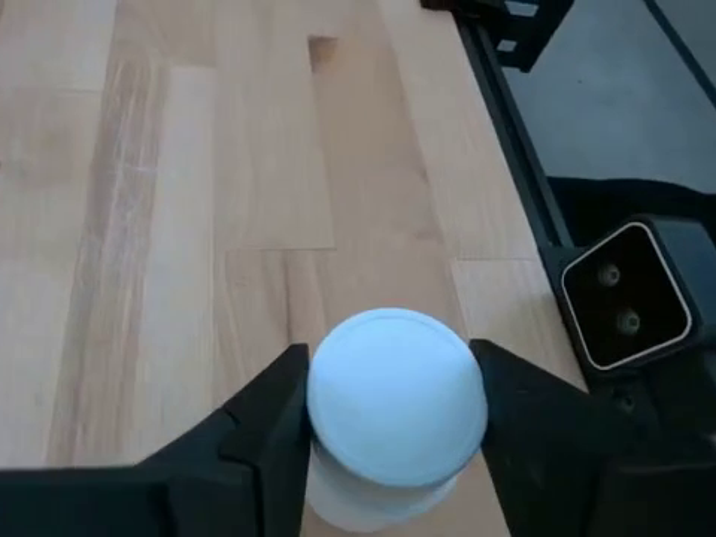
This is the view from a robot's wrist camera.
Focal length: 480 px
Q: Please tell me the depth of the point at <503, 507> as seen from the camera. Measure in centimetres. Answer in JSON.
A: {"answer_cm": 8.7}
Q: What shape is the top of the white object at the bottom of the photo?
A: Its top is round, like a disc.
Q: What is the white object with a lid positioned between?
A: The two black gripper fingers.
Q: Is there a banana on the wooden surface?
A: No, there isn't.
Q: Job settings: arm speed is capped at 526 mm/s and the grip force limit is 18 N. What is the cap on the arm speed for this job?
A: The arm speed is capped at 526 mm/s.
